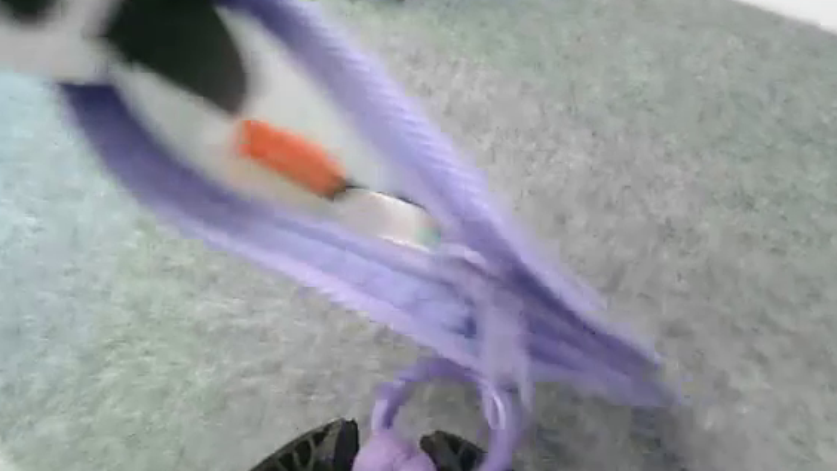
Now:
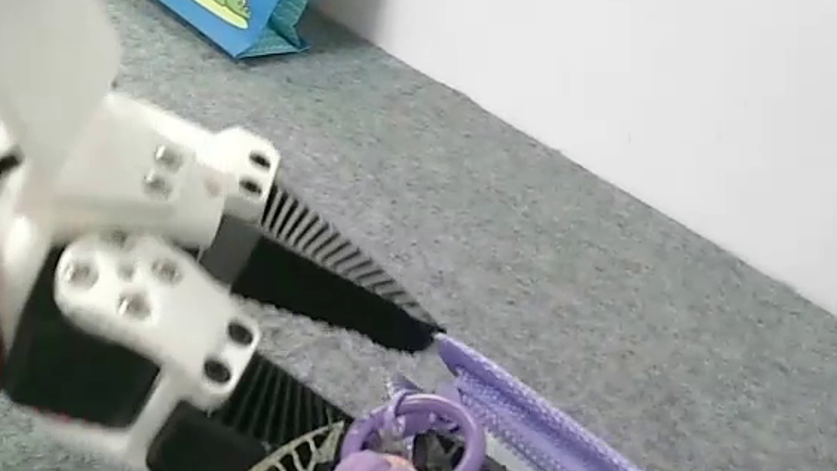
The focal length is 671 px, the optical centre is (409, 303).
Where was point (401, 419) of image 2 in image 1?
moved
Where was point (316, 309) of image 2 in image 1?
moved
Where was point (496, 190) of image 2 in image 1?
[732, 95]
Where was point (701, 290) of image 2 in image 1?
out of view
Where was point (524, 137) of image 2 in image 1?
[762, 13]
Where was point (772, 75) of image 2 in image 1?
out of view
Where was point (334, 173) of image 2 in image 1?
[514, 110]
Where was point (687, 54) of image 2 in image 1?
out of view
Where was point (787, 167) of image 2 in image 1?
out of view
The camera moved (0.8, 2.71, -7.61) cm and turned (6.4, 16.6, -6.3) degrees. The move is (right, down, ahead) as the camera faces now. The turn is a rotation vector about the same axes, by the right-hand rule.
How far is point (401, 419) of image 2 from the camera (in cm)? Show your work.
In image 1: it moved, so can't triangulate
Depth by eye ≈ 12.9 cm
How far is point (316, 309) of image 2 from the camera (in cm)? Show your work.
In image 1: it moved, so can't triangulate
Depth by eye ≈ 18.5 cm
